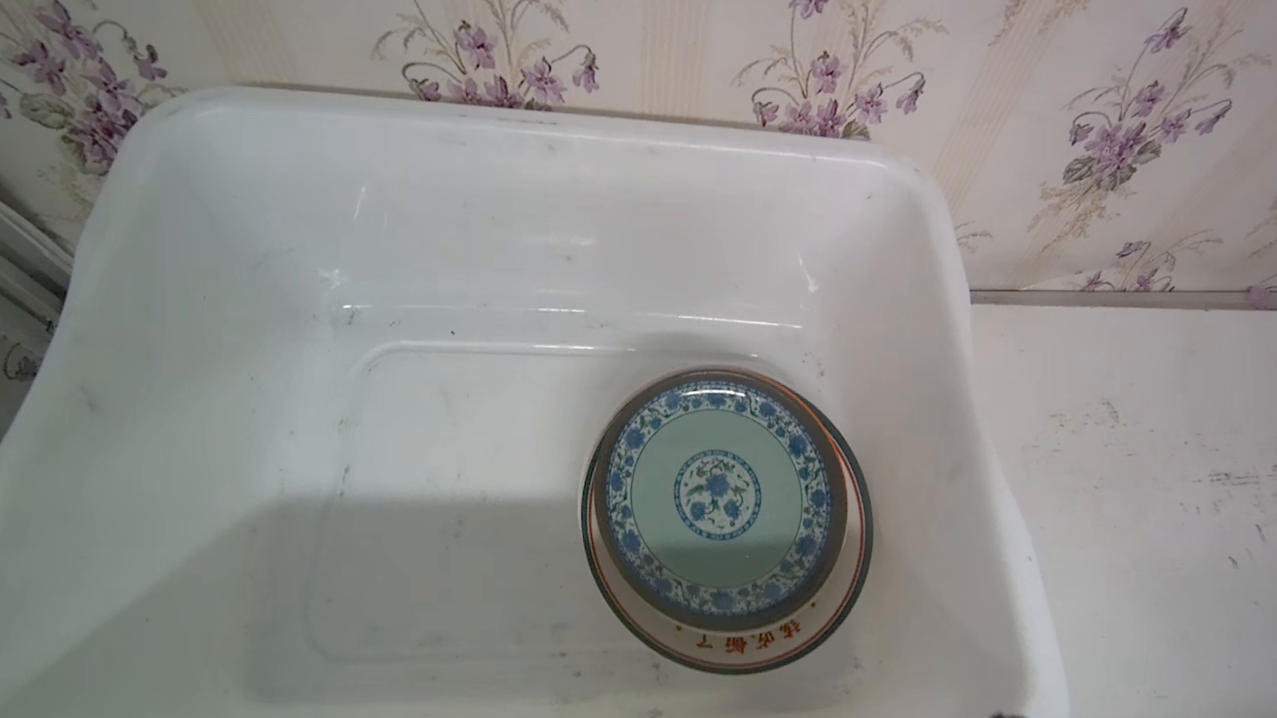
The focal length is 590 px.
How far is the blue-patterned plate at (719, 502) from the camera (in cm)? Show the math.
Physical size ≈ 14.8 cm
Edge pixels: (708, 370), (733, 628)
Size in pixels = √((733 - 708)² + (628 - 370)²) = 259 px
Distance = focal length × physical size / size in pixels = 590 × 14.8 / 259 = 33.7 cm
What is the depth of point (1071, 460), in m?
0.455
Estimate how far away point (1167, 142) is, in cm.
43.6
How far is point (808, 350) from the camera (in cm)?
45.3
